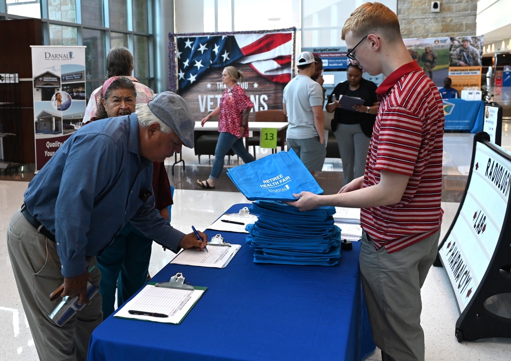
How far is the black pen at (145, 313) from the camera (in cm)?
131.2
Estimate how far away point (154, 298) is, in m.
1.39
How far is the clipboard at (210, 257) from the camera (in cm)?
175.2
